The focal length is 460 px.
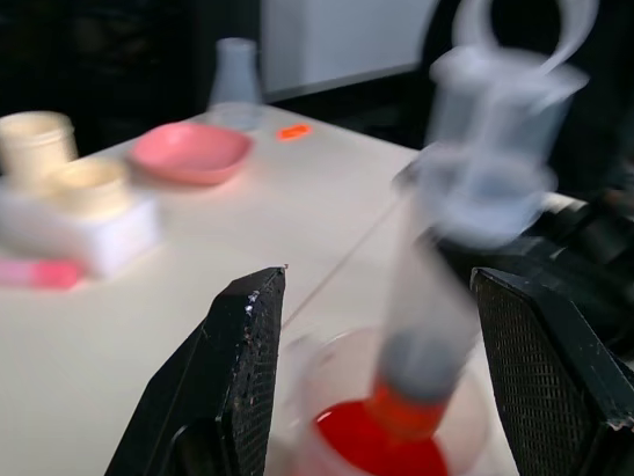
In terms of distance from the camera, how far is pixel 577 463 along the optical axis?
0.197 feet

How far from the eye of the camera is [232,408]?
6.2 centimetres

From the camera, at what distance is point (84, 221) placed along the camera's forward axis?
1.304 feet

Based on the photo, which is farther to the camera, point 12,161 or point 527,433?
point 12,161

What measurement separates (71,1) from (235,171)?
0.652 m

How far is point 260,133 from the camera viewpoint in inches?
29.01

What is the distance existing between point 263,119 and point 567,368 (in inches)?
29.95

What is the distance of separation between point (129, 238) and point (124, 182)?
52 mm

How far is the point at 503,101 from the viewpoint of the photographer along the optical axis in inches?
4.60

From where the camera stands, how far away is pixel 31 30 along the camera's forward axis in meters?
0.910

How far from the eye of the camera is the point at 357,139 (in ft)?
2.511

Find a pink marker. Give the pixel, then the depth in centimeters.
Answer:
[22,273], 40.6 centimeters

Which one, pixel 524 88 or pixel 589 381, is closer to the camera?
pixel 589 381

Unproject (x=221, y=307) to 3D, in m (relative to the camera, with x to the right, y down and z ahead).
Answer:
(-0.016, 0.012, 0.077)

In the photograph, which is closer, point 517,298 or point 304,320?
point 517,298

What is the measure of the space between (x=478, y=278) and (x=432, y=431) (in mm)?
136

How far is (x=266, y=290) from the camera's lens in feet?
0.284

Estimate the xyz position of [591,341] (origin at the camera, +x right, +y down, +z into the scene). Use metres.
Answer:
(0.042, 0.016, 0.067)
